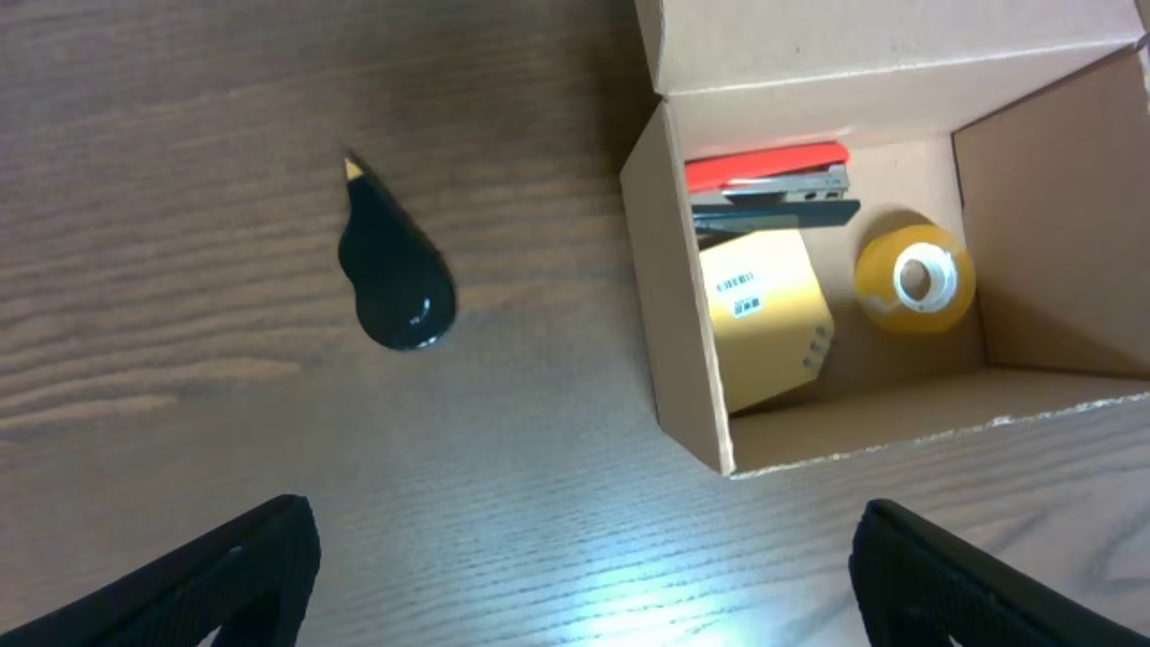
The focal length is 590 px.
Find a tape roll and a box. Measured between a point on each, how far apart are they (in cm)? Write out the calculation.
Tape roll: at (917, 268), depth: about 30.1 cm
Box: at (980, 97), depth: about 26.0 cm
Offset across the image: about 7.3 cm
Depth offset = 30.1 - 26.0 = 4.1 cm
Distance = sqrt(offset across the image^2 + depth offset^2) = sqrt(7.3^2 + 4.1^2) = 8.4 cm
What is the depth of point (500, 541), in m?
0.292
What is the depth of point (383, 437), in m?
0.287
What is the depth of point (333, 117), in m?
0.287
